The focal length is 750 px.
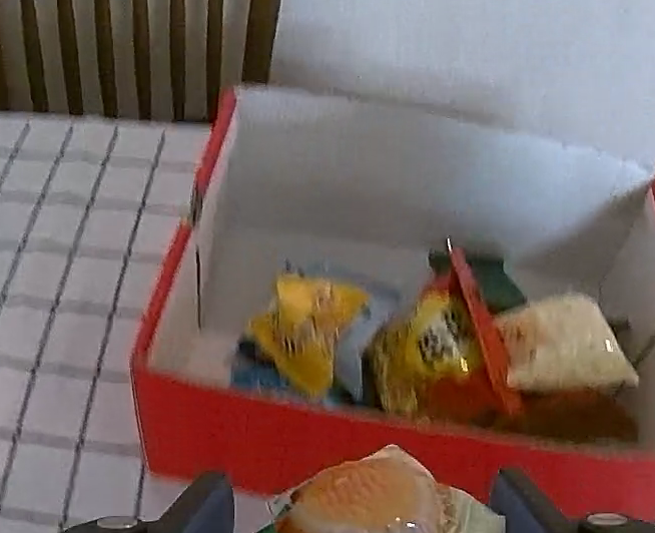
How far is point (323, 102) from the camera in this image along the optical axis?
1.446 feet

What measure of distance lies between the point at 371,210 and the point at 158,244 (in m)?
0.143

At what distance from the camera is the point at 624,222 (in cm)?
47.2

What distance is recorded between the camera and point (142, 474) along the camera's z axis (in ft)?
1.243

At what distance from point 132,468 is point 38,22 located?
28.22 inches

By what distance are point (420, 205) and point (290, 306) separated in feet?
0.514

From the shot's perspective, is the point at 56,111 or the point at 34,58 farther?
the point at 56,111

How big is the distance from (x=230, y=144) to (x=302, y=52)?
2.781ft

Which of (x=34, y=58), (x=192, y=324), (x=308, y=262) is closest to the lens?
(x=192, y=324)

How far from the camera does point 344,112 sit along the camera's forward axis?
444mm

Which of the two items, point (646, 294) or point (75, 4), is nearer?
point (646, 294)

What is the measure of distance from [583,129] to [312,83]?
523 millimetres

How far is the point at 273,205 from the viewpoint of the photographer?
1.628ft

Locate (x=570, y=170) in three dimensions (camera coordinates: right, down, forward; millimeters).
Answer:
(152, -61, 452)

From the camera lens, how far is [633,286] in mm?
450

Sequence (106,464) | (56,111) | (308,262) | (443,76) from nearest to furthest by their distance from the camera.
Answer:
(106,464) < (308,262) < (56,111) < (443,76)

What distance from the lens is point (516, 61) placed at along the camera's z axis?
1.252m

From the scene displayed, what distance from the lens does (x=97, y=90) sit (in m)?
1.009

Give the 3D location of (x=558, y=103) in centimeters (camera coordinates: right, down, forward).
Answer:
(42.4, -30.4, 132.0)

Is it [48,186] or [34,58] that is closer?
[48,186]

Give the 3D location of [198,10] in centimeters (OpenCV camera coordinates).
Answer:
(-18.3, -36.1, 100.6)

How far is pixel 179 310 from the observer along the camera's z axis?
1.220 ft

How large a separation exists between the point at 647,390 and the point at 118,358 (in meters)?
0.307
